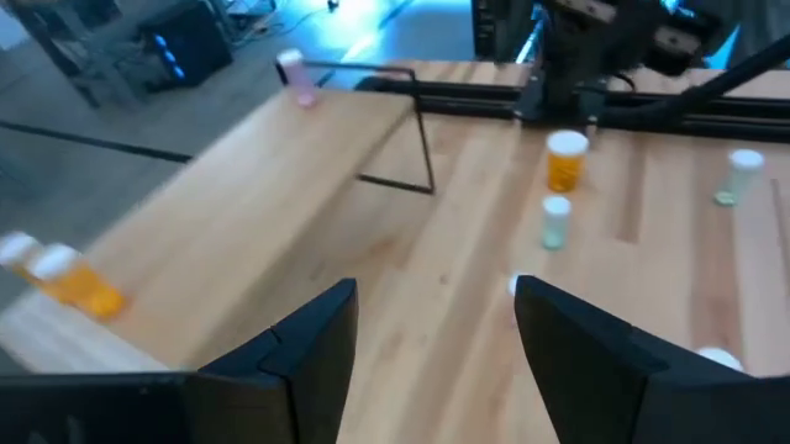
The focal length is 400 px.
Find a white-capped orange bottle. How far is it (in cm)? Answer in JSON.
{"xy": [72, 283], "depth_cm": 28.2}
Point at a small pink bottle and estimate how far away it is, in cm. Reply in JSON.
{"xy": [289, 59], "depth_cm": 45.6}
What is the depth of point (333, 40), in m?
3.217
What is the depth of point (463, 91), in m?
0.699
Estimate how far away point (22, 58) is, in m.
4.157
